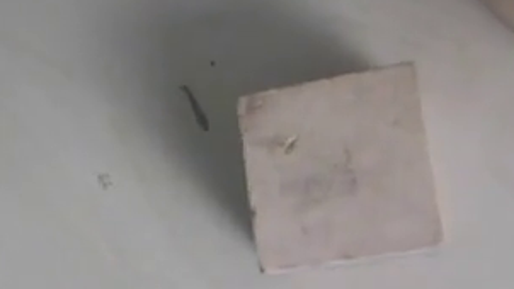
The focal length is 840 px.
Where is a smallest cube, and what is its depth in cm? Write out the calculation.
Location: (339, 169)
Endpoints: (246, 183), (429, 153)
Size in the image = √((429 - 246)² + (183 - 153)²) = 185 px
Real size ≈ 3.9 cm
Distance from the camera = focal length · real size / size in the image = 840 · 3.9 / 185 = 17.7 cm
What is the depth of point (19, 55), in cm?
24.5
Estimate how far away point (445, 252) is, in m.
0.211
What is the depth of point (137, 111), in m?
0.235
